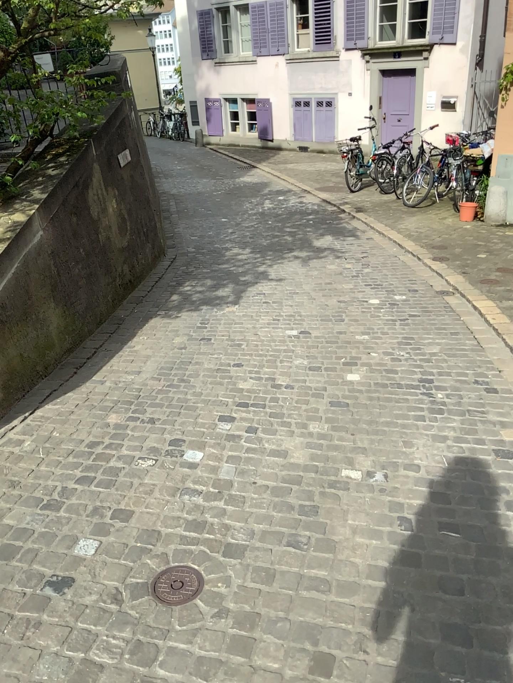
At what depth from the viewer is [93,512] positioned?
2.37 meters

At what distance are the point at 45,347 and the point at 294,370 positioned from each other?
1618 mm

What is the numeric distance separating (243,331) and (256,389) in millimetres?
1068

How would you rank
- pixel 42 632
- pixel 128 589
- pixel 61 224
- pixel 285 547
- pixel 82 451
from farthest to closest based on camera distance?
pixel 61 224 > pixel 82 451 > pixel 285 547 > pixel 128 589 > pixel 42 632

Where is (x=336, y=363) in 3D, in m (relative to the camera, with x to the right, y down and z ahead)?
(0.55, 0.20, 3.86)

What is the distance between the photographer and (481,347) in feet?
13.7

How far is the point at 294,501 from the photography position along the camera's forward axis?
244cm

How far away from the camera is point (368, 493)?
2.49 meters

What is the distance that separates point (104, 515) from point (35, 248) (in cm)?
198

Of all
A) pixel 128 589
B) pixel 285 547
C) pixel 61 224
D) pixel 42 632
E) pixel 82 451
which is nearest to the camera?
pixel 42 632

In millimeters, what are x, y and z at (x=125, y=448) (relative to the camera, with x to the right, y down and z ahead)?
(-648, 571, 2832)

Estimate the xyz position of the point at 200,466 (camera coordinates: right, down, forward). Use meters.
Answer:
(-0.26, 0.63, 2.68)

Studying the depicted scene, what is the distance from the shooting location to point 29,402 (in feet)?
10.8

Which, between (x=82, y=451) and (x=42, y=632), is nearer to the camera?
(x=42, y=632)

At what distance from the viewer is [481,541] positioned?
2.19 metres

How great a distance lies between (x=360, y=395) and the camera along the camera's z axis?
3.40 meters

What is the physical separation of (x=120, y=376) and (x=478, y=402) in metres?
2.21

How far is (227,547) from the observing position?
2.18 m

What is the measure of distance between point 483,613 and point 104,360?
112 inches

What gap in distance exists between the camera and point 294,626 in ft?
5.98

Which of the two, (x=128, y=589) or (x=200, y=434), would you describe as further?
(x=200, y=434)

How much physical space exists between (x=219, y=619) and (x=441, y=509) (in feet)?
3.46
